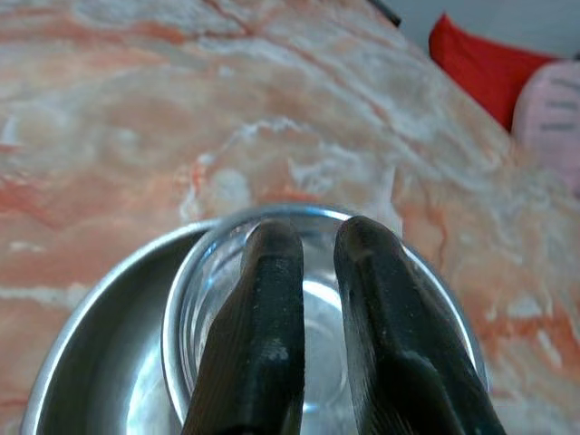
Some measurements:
> How distant is the spot at pixel [176, 404] from the spot at pixel [485, 281], in millimeters? Digits only.
245
> 400 millimetres — is the spot at pixel [488, 372] closer than that to the camera?
yes
> What is the Euclidean distance between the spot at pixel [29, 323] and the spot at pixel [488, 372], in millimeters? Digits only.
260
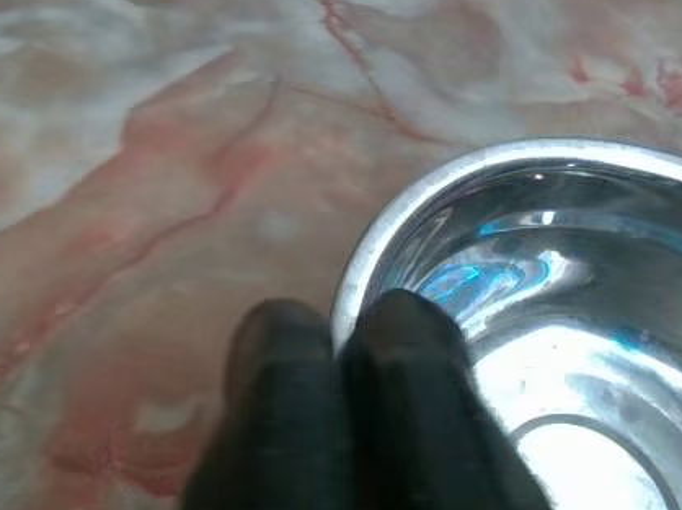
> How distant is the spot at pixel [30, 28] from the spot at pixel [411, 372], in millimeters? Digits only.
230
> 200 millimetres — is the spot at pixel [635, 119] closer than that to the camera?
no
> What is the Euclidean distance between the spot at pixel [7, 52] and the spot at pixel [635, 119], in millimeters? Digits only.
239
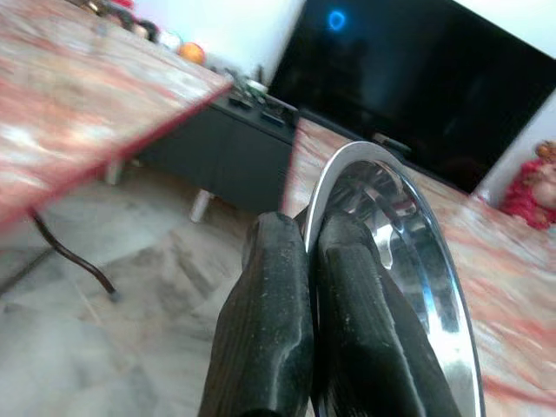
> How distant is the spot at pixel [76, 379] from the spot at pixel [321, 223], in millimeters? Digits only.
967
> 700 millimetres — is the spot at pixel [473, 263] closer than that to the camera?
yes
> What is the Euclidean distance between the spot at pixel [473, 263] and the spot at pixel [482, 325], in millimeters? Digits only.
201
